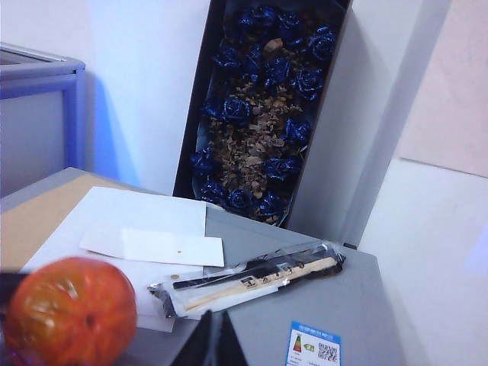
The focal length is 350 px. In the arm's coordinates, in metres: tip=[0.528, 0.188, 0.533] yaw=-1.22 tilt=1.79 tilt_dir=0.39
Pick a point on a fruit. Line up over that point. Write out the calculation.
Fruit: at (72, 316)
Going straight down, the gripper lands: below the picture
Gap right in the picture ≈ -0.077 m
Gap up in the picture ≈ 0.081 m
Picture right, in the arm's axes = (cos(yaw), sin(yaw)) = (cos(-1.22), sin(-1.22)) = (0.344, -0.939)
Picture up, in the arm's axes = (-sin(yaw), cos(yaw)) = (0.939, 0.344)
Move = gap right × picture right + gap up × picture up = -0.077 × (0.344, -0.939) + 0.081 × (0.939, 0.344) = (0.050, 0.100) m
Goal = tip + move = (0.528, 0.188) + (0.050, 0.100) = (0.578, 0.288) m
Length of the move = √(0.050² + 0.100²) = 0.112 m
Already lined up (within 0.02 m)? 0.112 ≥ 0.02, so no
